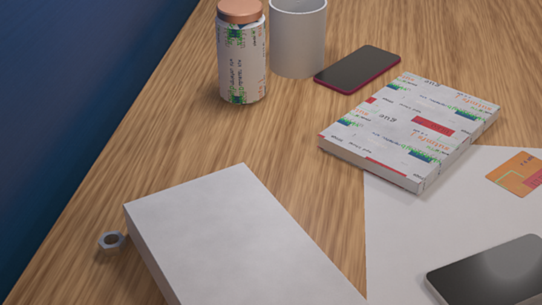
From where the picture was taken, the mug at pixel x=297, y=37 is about 93 cm away.
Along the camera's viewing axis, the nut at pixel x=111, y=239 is 68 cm out.
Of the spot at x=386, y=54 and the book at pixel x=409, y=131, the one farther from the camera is the spot at x=386, y=54.
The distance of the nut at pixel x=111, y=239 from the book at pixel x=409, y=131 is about 41 cm.
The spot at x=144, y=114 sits 89 cm from the camera.
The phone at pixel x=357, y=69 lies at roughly 98 cm from the camera.
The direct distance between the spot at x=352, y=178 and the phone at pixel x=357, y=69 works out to 26 cm.
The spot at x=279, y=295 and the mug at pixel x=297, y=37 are 47 cm apart.
